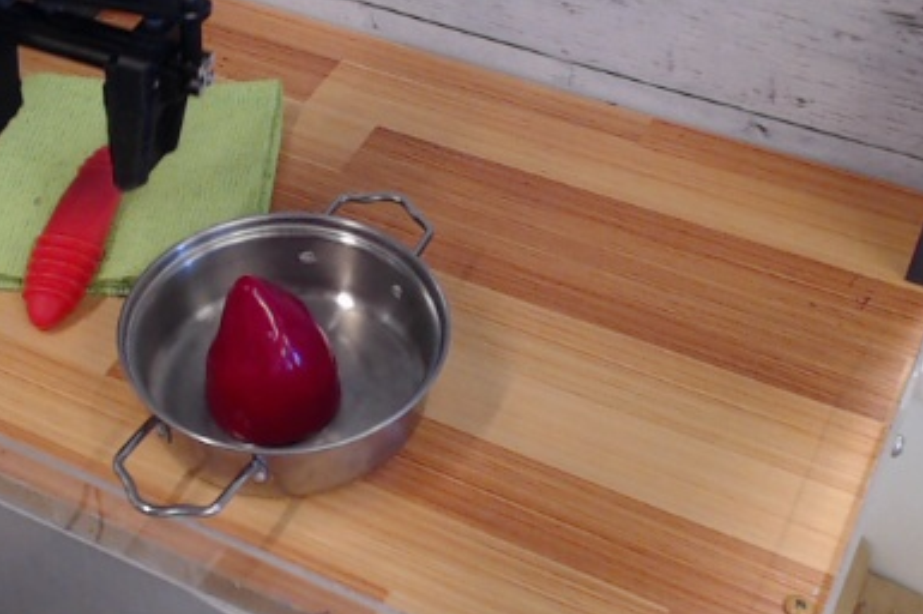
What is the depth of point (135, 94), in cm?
42.0
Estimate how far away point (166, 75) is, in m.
0.423
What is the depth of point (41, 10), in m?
0.436
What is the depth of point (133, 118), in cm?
42.7
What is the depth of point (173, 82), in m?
0.424
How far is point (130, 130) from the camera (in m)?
0.430
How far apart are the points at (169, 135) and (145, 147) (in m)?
0.025
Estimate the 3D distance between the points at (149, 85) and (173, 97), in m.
0.030
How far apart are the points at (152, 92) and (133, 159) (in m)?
0.027
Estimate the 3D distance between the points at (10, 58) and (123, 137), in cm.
6.2
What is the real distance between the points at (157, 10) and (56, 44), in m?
0.043
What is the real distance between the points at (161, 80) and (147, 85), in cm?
0.7
